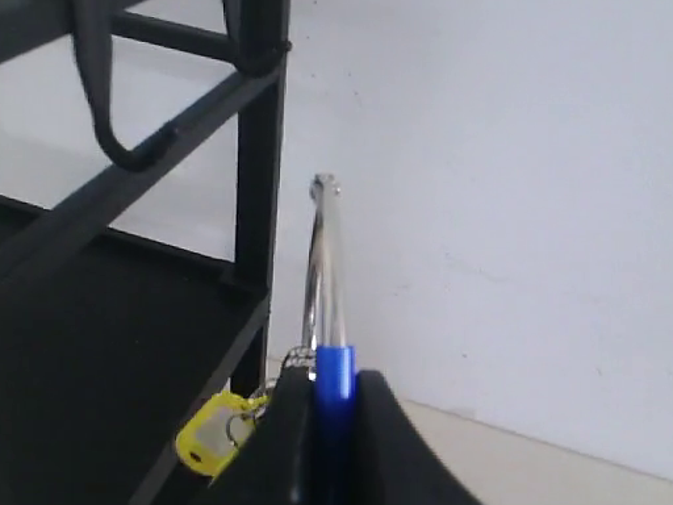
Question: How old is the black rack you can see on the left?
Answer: I can't tell the rack's age from this photo.

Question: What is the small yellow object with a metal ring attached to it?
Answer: A key tag

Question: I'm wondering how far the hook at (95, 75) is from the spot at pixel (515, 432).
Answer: About 48.7 centimeters apart.

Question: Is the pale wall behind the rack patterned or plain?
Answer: Plain, with a few faint marks

